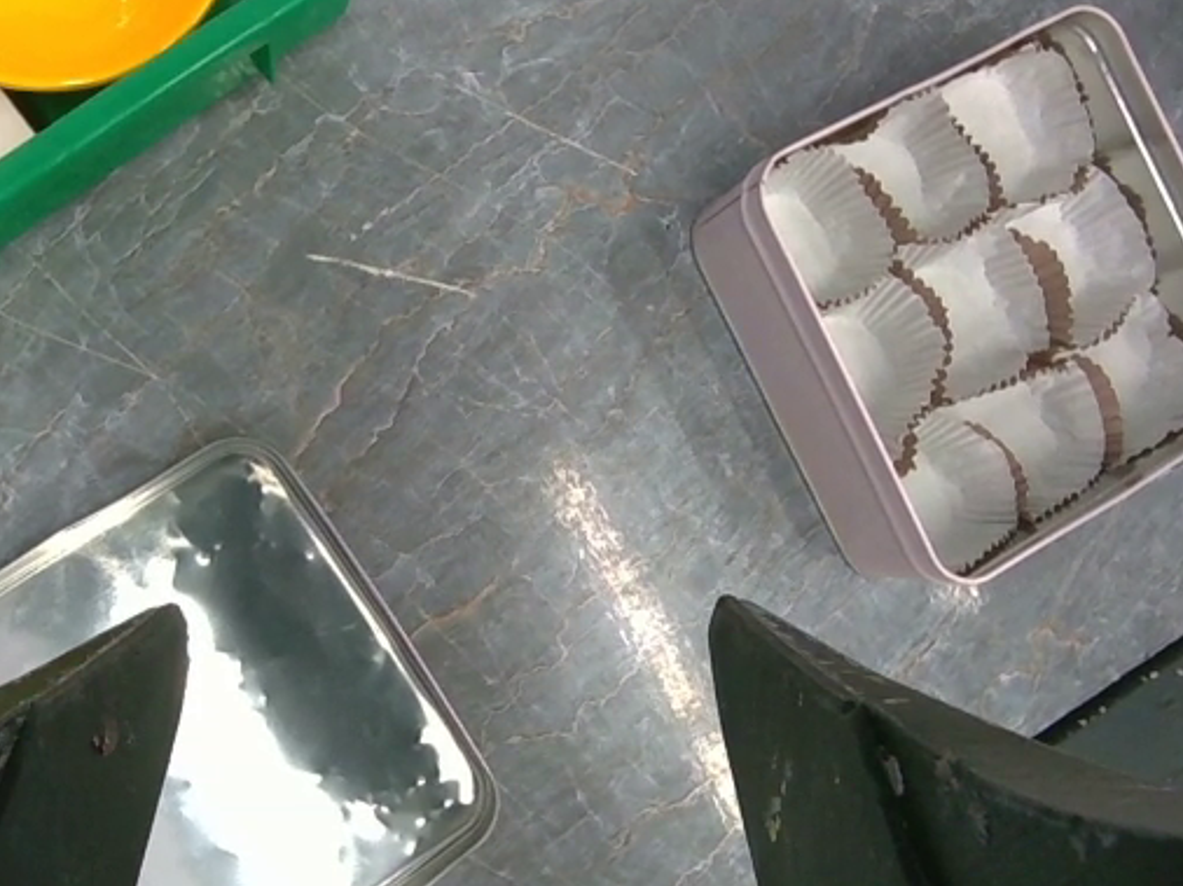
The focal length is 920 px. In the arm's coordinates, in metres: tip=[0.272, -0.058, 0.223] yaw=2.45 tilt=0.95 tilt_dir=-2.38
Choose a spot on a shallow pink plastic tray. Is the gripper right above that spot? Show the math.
Shallow pink plastic tray: at (768, 309)
Going straight down, the gripper lands at: (372, 589)
Gap right in the image ≈ 0.154 m
Gap up in the image ≈ 0.108 m
Image right, in the arm's axes = (cos(yaw), sin(yaw)) = (cos(2.45), sin(2.45)) = (-0.770, 0.638)
Image up, in the arm's axes = (-sin(yaw), cos(yaw)) = (-0.638, -0.770)
Move = gap right × image right + gap up × image up = 0.154 × (-0.770, 0.638) + 0.108 × (-0.638, -0.770) = (-0.187, 0.015) m
Target = tip + move = (0.272, -0.058) + (-0.187, 0.015) = (0.085, -0.043) m
Length of the move = √((-0.187)² + 0.015²) = 0.188 m
Lined up (within 0.02 m)? 0.188 ≥ 0.02, so no
